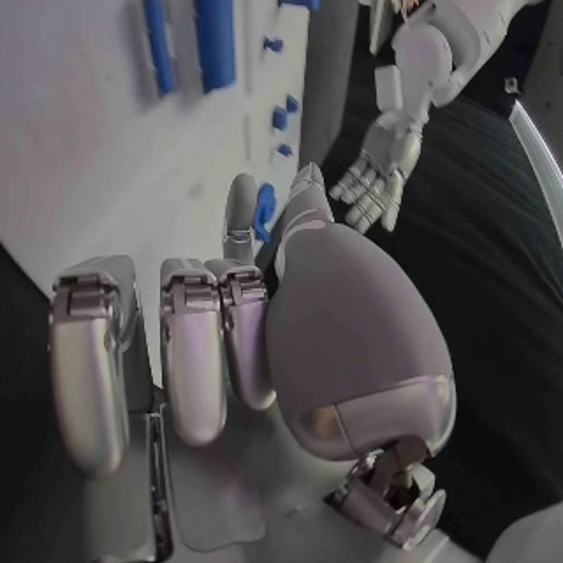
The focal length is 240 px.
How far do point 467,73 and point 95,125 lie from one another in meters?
0.424

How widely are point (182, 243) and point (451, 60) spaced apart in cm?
37.6

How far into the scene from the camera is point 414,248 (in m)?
0.970

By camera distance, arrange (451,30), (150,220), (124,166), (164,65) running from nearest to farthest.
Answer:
(164,65) < (124,166) < (150,220) < (451,30)

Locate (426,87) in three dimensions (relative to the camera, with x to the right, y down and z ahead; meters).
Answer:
(0.197, -0.200, 0.235)

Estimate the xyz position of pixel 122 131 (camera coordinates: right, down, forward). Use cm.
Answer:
(-10.3, -7.3, 11.8)

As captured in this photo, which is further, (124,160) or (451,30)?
(451,30)

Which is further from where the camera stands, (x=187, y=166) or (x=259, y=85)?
(x=259, y=85)

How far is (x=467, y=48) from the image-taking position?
0.200m

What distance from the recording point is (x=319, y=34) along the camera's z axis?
31.1 cm

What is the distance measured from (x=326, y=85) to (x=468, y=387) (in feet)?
3.095

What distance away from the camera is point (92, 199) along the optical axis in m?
0.118

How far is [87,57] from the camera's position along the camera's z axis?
7.6 cm

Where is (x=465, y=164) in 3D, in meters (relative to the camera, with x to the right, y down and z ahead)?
(1.212, -0.565, 1.193)

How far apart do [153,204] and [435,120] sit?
73.23 inches

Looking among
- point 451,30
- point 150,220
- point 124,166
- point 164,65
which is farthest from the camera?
point 451,30

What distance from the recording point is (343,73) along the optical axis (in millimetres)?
522

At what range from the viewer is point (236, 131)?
226mm

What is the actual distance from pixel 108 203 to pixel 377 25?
1.554 metres

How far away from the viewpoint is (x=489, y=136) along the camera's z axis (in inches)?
51.62

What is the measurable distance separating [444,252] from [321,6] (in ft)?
3.313

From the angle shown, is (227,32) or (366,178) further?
(366,178)

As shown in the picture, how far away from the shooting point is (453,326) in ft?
2.679
